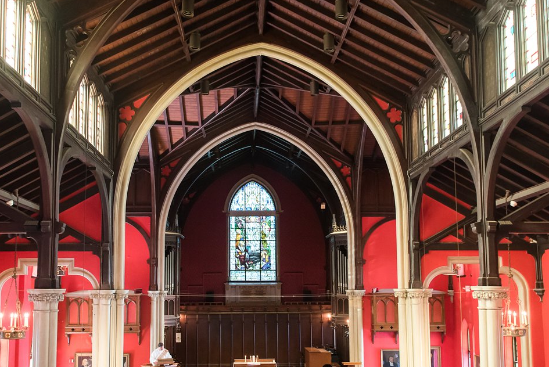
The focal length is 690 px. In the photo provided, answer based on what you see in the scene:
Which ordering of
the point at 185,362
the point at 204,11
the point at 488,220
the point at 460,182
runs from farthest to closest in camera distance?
the point at 185,362
the point at 460,182
the point at 204,11
the point at 488,220

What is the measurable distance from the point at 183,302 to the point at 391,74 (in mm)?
18418

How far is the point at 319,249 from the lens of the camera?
33.7m

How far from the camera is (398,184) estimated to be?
64.0 ft

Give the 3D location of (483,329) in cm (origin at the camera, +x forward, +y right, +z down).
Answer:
(1322, 398, 279)

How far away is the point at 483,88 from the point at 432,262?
38.6 ft

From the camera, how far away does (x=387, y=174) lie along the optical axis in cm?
2609

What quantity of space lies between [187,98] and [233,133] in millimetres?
2935

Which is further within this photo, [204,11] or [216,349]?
[216,349]

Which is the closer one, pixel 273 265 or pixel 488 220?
pixel 488 220

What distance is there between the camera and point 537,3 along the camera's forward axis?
10.9 metres

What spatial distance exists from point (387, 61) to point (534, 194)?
17.0 feet

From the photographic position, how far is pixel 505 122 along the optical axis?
39.2ft

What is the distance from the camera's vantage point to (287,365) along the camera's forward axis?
31832 millimetres

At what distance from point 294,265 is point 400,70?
1717 cm

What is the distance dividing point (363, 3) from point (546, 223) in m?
6.16

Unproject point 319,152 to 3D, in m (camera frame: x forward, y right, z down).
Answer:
(26.11, 1.71, -1.17)

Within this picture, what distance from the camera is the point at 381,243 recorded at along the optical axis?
26.2 meters

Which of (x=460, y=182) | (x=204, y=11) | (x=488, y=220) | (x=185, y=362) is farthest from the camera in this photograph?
(x=185, y=362)

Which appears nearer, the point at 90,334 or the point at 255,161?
the point at 90,334

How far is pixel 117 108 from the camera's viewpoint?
1891 centimetres

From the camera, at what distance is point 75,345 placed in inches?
953

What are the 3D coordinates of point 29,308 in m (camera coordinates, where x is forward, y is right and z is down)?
(22.45, -7.91, 4.03)
